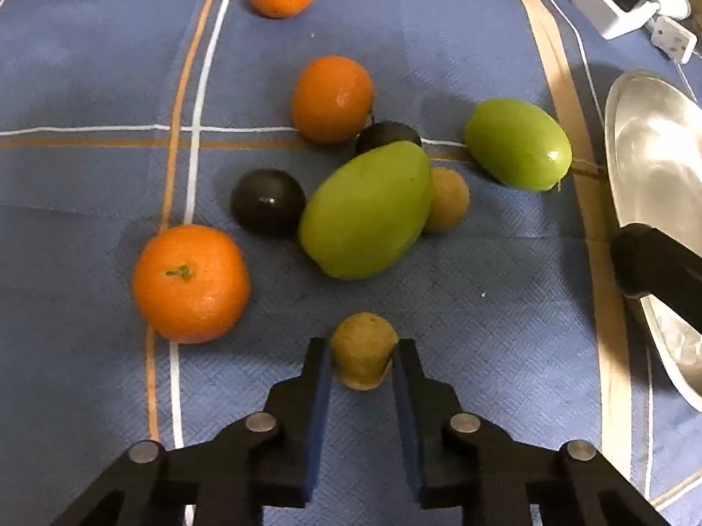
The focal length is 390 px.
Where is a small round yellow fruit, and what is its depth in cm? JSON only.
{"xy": [366, 339], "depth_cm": 12.6}
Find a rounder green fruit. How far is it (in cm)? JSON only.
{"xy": [512, 139], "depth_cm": 14.7}
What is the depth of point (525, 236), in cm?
16.9
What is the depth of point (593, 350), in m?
0.16
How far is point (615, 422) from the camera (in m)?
0.15
